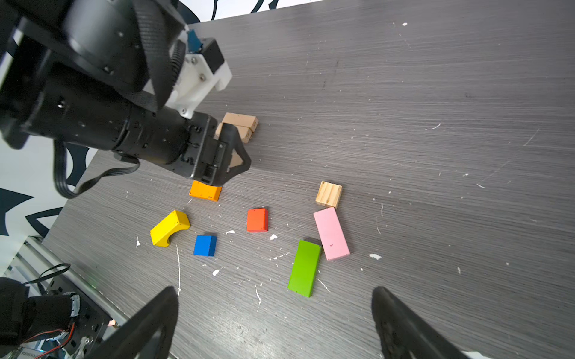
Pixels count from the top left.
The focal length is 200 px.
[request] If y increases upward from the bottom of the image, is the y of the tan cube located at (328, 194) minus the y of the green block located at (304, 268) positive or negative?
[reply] Positive.
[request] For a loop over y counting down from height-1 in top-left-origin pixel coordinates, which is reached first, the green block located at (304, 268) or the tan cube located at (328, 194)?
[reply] The green block.
